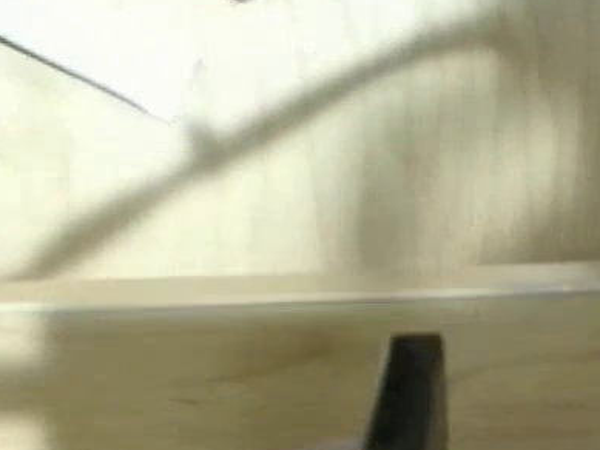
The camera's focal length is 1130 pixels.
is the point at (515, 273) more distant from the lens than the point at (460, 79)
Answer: no
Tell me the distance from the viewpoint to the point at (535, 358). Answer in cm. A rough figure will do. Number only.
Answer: 30
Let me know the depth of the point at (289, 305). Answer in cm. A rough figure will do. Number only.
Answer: 30
